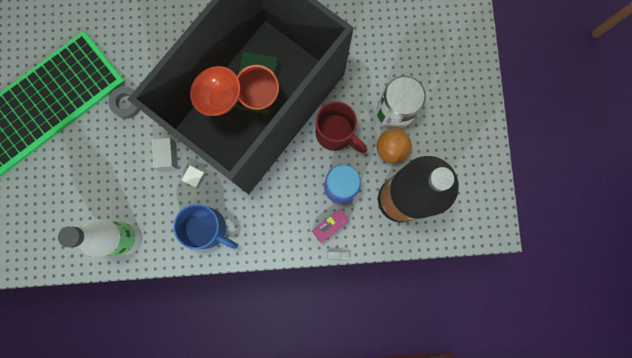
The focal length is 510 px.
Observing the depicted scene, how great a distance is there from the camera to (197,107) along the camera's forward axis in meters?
0.829

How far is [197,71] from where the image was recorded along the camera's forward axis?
0.893m

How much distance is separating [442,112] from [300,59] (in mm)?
296

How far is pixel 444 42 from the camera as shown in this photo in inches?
39.76

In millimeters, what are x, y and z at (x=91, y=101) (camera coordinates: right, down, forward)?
(-430, -149, 973)

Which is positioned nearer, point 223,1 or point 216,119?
point 223,1

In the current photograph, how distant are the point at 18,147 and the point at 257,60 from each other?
18.88 inches

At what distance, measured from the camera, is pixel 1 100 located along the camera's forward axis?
0.969m

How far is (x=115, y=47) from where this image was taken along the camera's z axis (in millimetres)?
1002

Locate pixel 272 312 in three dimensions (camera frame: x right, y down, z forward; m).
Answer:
(-0.136, 0.417, 1.584)

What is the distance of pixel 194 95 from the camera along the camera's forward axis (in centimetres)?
83.9

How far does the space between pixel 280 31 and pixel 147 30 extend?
26.3 centimetres

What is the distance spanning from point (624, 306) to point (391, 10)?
1.247 metres

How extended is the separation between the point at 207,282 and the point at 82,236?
89.1 centimetres

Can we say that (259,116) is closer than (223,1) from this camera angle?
No

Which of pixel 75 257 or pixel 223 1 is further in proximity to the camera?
pixel 75 257

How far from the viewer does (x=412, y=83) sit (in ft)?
2.902

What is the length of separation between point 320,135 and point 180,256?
345mm

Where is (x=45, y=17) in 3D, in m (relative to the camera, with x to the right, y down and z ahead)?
(-0.537, -0.320, 1.008)

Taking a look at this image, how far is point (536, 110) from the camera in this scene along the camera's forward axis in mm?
1676

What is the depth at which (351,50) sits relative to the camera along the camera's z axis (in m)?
1.006
